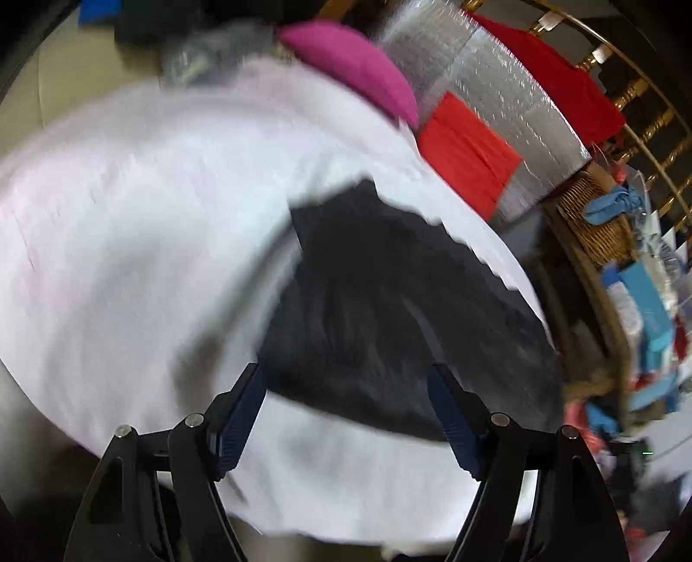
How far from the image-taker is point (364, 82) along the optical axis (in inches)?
17.30

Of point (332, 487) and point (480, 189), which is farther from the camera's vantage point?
point (480, 189)

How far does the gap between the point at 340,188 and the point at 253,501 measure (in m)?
0.36

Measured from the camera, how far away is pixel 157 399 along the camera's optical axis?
0.13m

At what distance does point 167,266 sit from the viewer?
6.60 inches

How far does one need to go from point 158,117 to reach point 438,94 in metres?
0.95

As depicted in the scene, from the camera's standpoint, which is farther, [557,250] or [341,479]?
[557,250]

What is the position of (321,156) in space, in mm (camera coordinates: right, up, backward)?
(-38, 221, -375)

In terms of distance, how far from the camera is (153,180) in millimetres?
192

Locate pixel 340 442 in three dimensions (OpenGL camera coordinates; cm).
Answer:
(-0.4, -10.9, -17.8)

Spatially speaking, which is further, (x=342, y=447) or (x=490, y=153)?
(x=490, y=153)

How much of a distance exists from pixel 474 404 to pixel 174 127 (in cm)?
41.0

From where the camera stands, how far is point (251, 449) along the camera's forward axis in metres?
0.15

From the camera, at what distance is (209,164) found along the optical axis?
240mm

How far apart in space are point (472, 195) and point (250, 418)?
3.039 feet

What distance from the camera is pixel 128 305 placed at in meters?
0.14

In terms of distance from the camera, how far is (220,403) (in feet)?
0.26

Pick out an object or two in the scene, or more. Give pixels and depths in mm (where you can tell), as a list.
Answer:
- wicker basket (603, 229)
- dark folded garment (381, 320)
- red folded cloth (467, 151): 754 mm
- pink pillow (355, 69): 417 mm
- silver foil-covered block (498, 95): 665 mm
